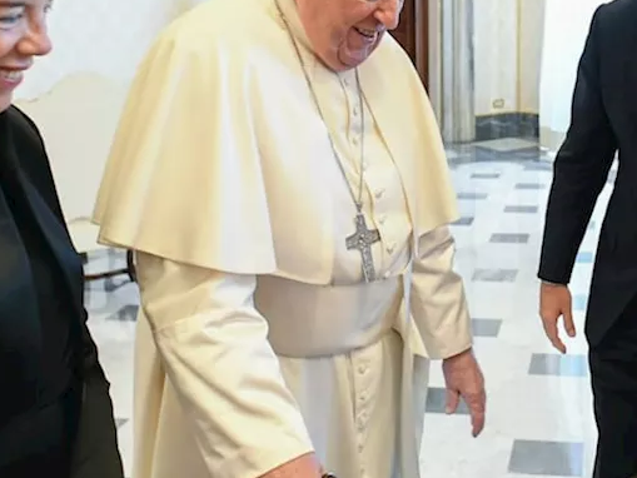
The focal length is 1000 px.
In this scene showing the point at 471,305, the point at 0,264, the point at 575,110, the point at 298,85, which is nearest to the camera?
the point at 0,264

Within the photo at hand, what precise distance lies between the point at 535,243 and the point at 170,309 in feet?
14.7

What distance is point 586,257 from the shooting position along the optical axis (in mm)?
5440

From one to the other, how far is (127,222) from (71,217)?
3514 mm

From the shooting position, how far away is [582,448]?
326 cm

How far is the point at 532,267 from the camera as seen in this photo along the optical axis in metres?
5.32

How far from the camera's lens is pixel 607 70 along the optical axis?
75.2 inches

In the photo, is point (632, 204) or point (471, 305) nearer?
point (632, 204)

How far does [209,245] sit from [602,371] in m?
0.90

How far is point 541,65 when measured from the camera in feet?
28.7

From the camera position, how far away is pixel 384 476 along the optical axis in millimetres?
1848

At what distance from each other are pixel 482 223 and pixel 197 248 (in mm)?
4952

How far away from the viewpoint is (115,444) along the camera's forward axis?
4.81 ft

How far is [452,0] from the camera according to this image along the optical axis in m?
8.66

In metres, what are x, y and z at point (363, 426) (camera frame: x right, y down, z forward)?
(0.08, 0.32, 1.79)

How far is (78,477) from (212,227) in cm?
37

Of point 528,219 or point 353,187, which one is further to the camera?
point 528,219

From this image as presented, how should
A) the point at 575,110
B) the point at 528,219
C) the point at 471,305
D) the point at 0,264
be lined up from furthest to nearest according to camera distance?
the point at 528,219, the point at 471,305, the point at 575,110, the point at 0,264

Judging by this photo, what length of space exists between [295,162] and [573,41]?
23.9 feet

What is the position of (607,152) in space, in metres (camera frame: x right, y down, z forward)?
(0.61, -0.18, 2.03)

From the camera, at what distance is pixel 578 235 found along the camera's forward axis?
2.06 metres

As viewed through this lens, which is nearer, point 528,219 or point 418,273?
point 418,273

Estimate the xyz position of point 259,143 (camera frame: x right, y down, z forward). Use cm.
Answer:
(-9, -15, 157)
